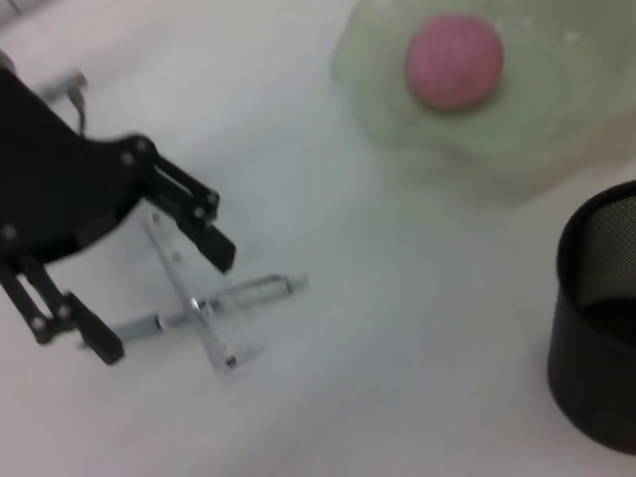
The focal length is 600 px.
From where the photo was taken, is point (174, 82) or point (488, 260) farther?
point (174, 82)

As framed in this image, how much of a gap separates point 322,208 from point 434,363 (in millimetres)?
134

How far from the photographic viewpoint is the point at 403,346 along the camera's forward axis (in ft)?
1.09

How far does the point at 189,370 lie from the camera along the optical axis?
0.35m

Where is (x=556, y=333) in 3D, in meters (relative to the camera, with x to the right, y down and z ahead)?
(0.099, 0.040, 0.257)

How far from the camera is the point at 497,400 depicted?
30.4 cm

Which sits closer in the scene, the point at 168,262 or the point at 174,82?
the point at 168,262

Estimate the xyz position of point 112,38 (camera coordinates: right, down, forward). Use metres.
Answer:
(-0.207, -0.198, 0.594)

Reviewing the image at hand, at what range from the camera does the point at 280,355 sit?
0.35 m

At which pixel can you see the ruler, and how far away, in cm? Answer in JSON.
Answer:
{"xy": [194, 303], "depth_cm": 37.3}

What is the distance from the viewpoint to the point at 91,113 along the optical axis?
52.8 centimetres

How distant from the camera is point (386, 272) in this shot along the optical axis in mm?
363

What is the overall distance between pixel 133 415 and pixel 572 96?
1.124 feet

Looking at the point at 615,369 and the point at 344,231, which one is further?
the point at 344,231

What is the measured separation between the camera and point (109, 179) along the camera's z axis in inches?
10.64

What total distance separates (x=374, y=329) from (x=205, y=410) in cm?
10.5

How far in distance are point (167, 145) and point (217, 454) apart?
0.840ft

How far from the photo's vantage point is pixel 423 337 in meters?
0.33

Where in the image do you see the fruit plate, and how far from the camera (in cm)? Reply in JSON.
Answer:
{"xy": [556, 130], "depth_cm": 39.2}
